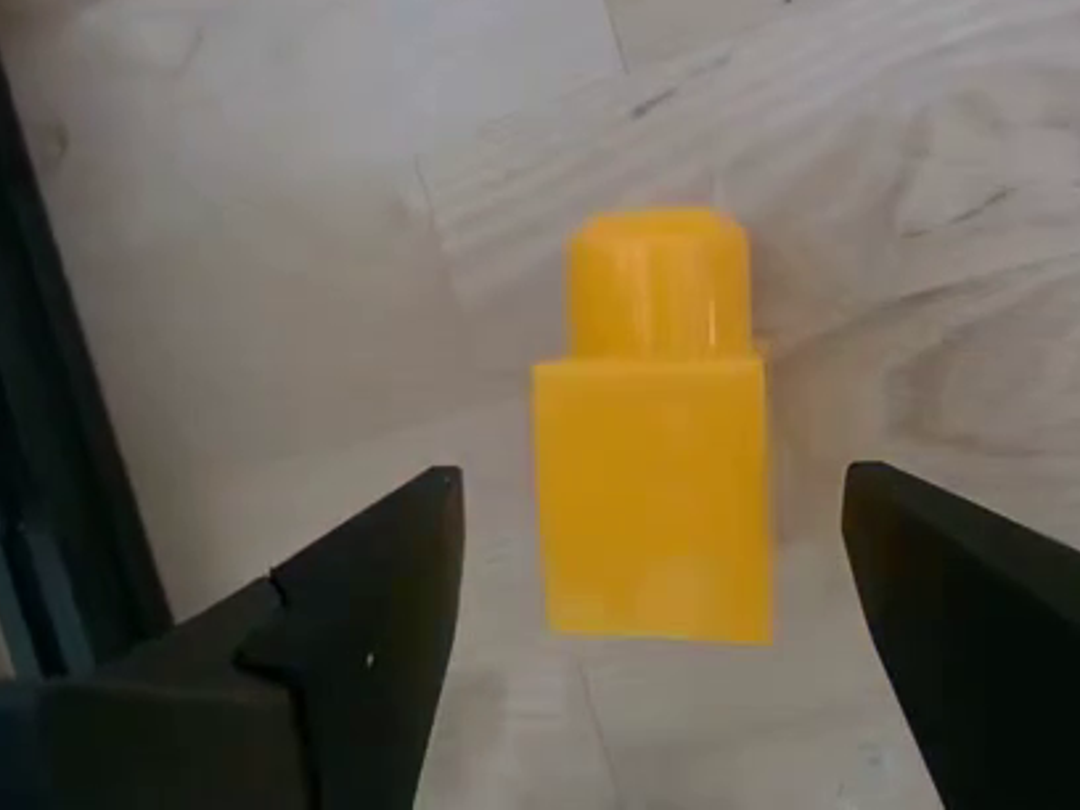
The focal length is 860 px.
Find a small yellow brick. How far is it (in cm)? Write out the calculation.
Location: (652, 464)
Edge pixels: (643, 211), (657, 637)
Span in pixels = sqrt((657 - 643)^2 + (637 - 211)^2) = 426 px
Physical span: about 6.3 cm
Depth = focal length * physical span / span in pixels = 860 * 6.3 / 426 = 12.7 cm
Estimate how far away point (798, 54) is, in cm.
13.6
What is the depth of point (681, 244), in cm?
12.3
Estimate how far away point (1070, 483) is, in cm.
13.2
